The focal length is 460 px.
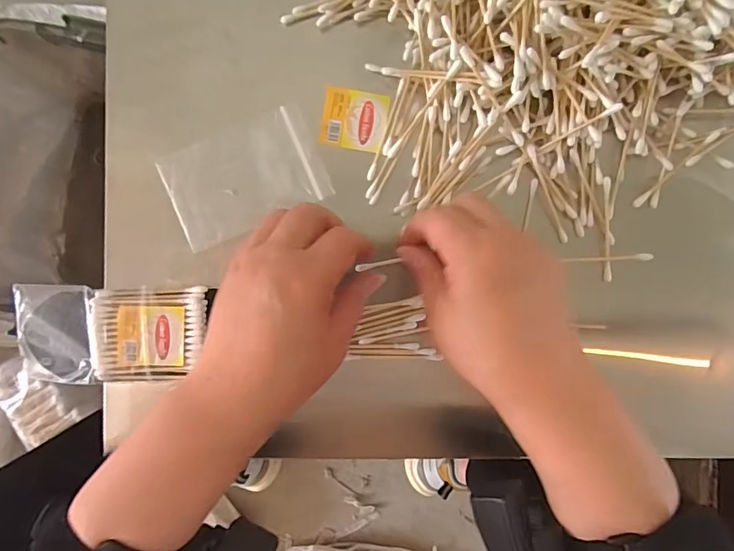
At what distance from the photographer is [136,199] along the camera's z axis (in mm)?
309

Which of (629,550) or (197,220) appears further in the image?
(197,220)

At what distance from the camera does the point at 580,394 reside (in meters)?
0.238

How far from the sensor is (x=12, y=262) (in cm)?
72.6

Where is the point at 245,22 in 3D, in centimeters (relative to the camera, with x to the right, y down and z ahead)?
(-8.1, -16.9, 30.8)

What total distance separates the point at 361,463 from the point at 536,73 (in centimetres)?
66.7

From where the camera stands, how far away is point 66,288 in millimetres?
313

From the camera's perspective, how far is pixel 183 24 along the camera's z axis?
0.993 ft

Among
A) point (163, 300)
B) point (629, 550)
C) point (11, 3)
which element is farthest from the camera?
point (11, 3)

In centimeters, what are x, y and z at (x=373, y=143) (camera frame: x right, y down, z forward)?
(0.5, -9.0, 31.5)

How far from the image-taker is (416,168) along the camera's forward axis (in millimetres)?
312

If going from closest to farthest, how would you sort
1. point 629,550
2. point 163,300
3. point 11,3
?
1. point 629,550
2. point 163,300
3. point 11,3

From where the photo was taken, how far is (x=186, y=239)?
1.023 feet

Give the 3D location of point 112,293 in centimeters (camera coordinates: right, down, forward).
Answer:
(-16.8, 1.2, 30.5)

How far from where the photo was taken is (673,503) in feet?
0.722

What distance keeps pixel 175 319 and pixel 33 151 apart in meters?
0.625

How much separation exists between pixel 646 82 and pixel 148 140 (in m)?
0.329

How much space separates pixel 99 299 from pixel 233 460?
0.155 meters

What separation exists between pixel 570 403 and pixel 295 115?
0.242 m

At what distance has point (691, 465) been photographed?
464mm

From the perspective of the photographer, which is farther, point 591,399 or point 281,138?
point 281,138

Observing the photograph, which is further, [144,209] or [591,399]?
[144,209]

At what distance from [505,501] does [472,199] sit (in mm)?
164
